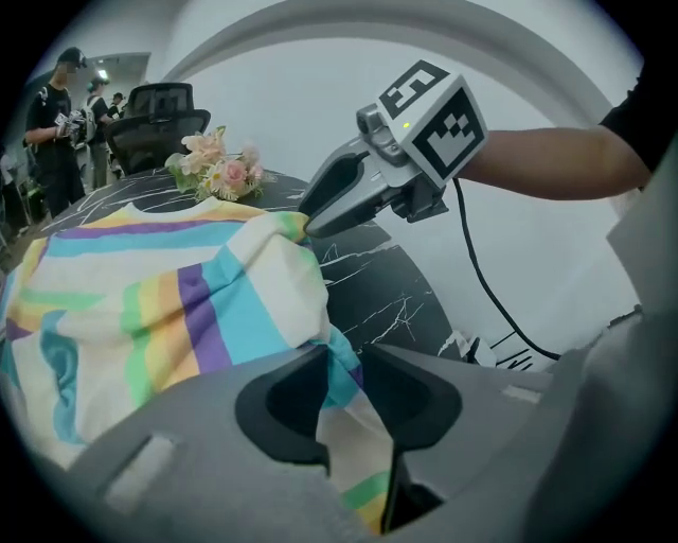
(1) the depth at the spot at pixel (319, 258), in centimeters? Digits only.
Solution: 20.3
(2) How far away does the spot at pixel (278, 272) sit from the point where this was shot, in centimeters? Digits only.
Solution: 12.0
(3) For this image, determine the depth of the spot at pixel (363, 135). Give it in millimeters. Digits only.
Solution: 129
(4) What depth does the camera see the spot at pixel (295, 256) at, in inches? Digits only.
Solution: 5.3
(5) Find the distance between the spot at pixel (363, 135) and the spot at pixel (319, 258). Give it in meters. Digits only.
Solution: 0.147
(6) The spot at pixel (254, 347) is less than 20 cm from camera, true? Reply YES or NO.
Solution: YES
